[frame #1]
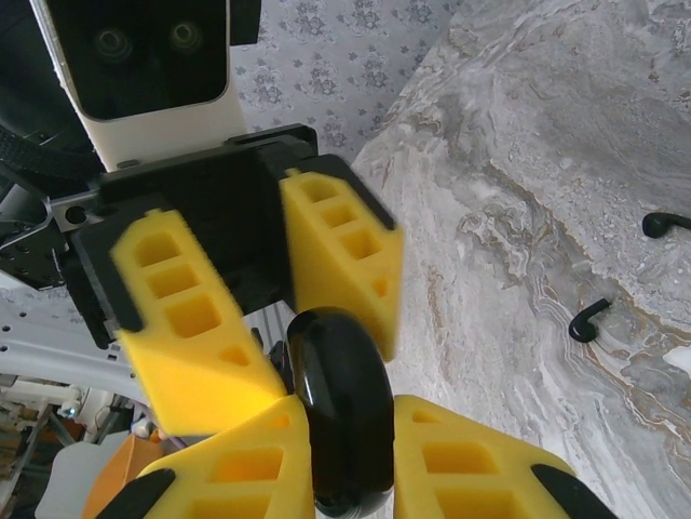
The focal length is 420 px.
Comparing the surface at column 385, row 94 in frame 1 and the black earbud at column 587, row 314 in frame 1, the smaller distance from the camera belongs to the black earbud at column 587, row 314 in frame 1.
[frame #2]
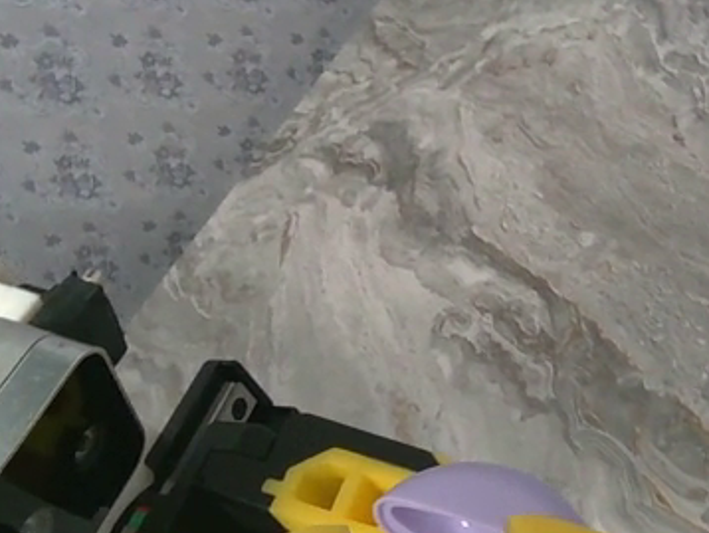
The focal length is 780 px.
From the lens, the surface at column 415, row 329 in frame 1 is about 409 mm away.
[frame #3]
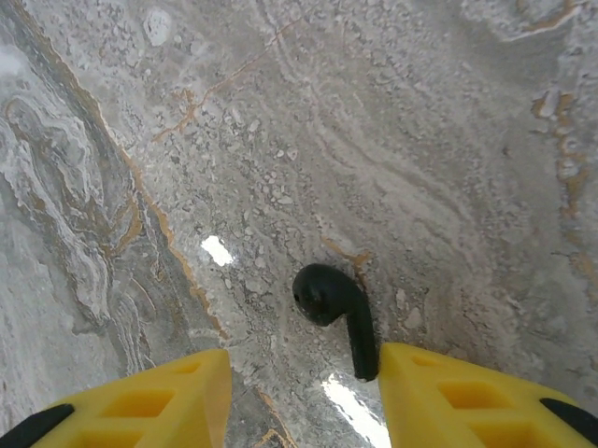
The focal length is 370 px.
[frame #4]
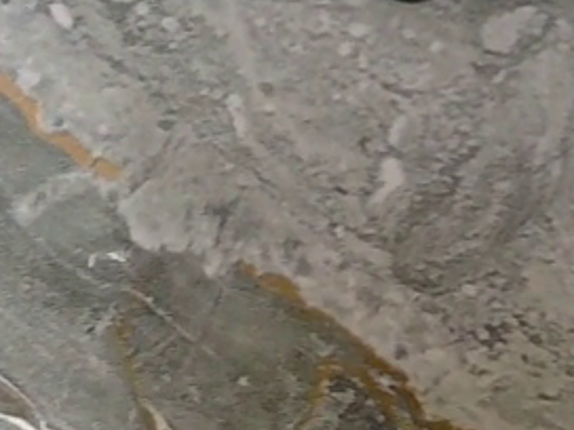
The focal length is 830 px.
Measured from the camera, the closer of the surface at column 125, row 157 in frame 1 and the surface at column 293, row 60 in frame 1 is the surface at column 125, row 157 in frame 1.
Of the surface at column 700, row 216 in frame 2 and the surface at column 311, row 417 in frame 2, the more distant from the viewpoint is the surface at column 700, row 216 in frame 2.
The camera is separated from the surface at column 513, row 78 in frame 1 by 445 mm.
